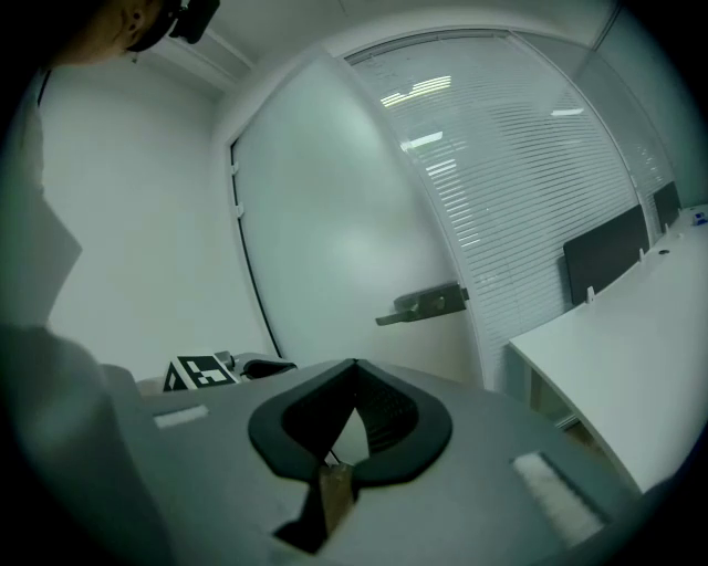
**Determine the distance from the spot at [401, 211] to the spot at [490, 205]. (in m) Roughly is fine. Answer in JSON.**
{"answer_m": 0.31}

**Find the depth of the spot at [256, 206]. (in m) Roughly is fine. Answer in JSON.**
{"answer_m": 0.76}

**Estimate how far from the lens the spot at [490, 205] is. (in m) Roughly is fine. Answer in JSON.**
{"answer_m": 0.43}

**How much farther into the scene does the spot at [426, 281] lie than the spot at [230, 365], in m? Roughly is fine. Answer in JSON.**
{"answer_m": 0.36}

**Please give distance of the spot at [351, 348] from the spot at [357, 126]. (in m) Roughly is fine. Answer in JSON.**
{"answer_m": 0.93}

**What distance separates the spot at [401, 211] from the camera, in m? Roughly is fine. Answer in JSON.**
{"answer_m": 0.54}

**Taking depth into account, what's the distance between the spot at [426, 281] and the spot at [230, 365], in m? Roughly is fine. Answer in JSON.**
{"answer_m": 0.55}

